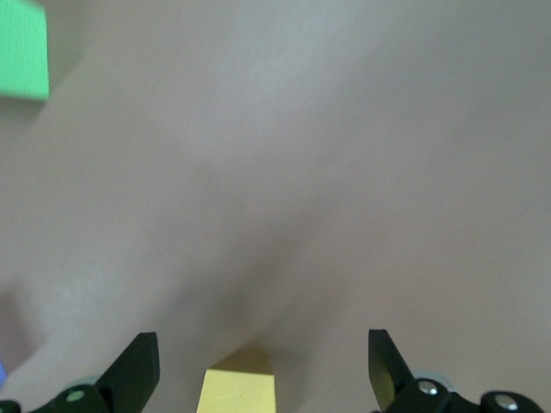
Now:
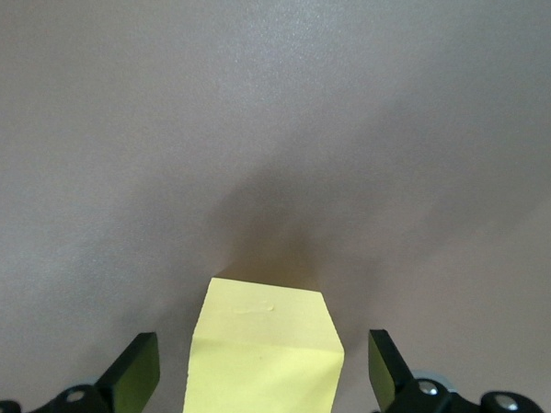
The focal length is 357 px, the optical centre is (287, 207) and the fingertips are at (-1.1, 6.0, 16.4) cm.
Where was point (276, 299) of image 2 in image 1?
[244, 385]
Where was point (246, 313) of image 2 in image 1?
[225, 398]
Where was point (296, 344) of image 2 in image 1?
out of view
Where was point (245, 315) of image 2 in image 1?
[224, 401]
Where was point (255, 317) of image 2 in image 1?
[229, 402]
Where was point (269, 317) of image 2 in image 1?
[237, 401]
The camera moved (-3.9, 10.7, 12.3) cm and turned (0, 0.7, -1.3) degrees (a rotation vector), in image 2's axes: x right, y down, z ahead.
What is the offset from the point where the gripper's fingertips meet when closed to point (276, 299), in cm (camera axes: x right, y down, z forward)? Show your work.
Match in image 1: (244, 385)
Lens distortion: small
With the camera's turn undone = (244, 385) rotated by (0, -0.7, 1.3) degrees = (236, 384)
Shift in y = 384 - 299 = 85 px
Pixels from centre = 384 - 207 = 177 px
Depth = (focal length * move down - pixels from centre * move ahead) / shift = (357 * 10.7 - 177 * 12.3) / 85 = (3819.9 - 2177.1) / 85 = 1642.8 / 85 = 19.3 cm
Right of the camera = (x - centre x) * depth / focal length = (276 - 287) * 19.3 / 357 = -0.6 cm
Down from the camera = (y - centre y) * depth / focal length = (299 - 207) * 19.3 / 357 = 5.0 cm
From the fingertips = (right, down, depth) - fingertips = (-0.6, 5.0, 19.3) - (-1.1, 6.0, 16.4) = (0.5, -1.0, 2.9) cm
Between the fingers? no
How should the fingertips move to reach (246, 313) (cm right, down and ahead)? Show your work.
Match in image 1: (225, 398)
Lens distortion: small
With the camera's turn undone = (225, 398) rotated by (0, -0.7, 1.3) degrees = (216, 397)
Shift in y = 397 - 313 = 84 px
Pixels from centre = 397 - 207 = 190 px
Depth = (focal length * move down - pixels from centre * move ahead) / shift = (357 * 10.7 - 190 * 12.3) / 84 = (3819.9 - 2337) / 84 = 1482.9 / 84 = 17.7 cm
Right of the camera = (x - centre x) * depth / focal length = (246 - 287) * 17.7 / 357 = -2.0 cm
Down from the camera = (y - centre y) * depth / focal length = (313 - 207) * 17.7 / 357 = 5.3 cm
From the fingertips = (right, down, depth) - fingertips = (-2.0, 5.3, 17.7) - (-1.1, 6.0, 16.4) = (-0.9, -0.7, 1.3) cm
Between the fingers? maybe
